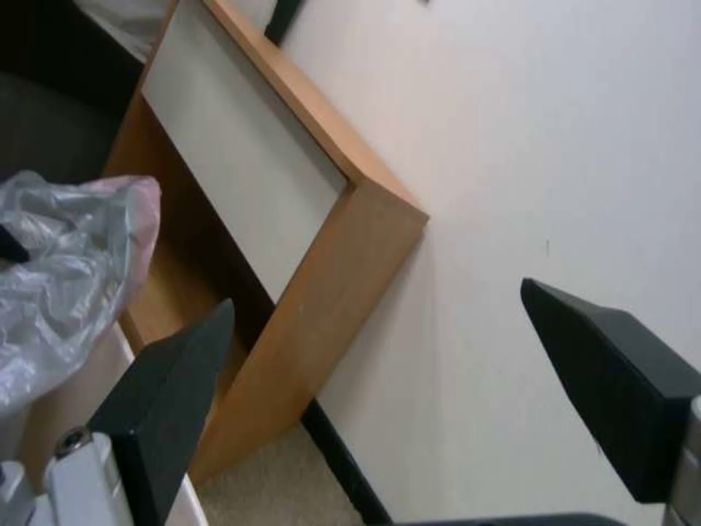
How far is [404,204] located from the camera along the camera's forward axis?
525 millimetres

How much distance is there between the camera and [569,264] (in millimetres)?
588

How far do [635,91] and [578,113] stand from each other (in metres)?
0.08

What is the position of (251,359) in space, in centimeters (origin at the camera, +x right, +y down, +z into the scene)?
(-12.5, 9.1, 45.6)

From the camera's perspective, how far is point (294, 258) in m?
0.43

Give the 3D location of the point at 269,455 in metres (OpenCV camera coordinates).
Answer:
(-0.157, 0.283, 0.701)

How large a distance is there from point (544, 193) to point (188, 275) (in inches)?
26.81

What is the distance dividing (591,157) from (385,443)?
0.54 meters

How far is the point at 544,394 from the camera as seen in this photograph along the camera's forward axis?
60.3 centimetres

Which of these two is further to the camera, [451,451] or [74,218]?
[451,451]

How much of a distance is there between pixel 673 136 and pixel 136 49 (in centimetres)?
85.3

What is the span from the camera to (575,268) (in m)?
0.58

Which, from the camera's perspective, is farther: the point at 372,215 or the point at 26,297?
the point at 372,215

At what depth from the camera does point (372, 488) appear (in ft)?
2.45

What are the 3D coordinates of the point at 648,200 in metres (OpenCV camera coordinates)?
(0.463, -0.074, 0.542)

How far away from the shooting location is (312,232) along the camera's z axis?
1.373ft

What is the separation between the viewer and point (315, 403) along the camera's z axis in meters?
0.81

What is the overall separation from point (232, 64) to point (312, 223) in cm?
20.8

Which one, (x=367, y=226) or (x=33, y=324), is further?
(x=367, y=226)

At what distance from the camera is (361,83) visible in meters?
0.76

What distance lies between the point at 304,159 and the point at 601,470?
59.1cm

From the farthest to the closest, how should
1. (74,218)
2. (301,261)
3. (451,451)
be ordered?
(451,451) → (301,261) → (74,218)

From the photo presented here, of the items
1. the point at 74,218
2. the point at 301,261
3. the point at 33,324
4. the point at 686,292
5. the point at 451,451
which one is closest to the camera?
the point at 33,324
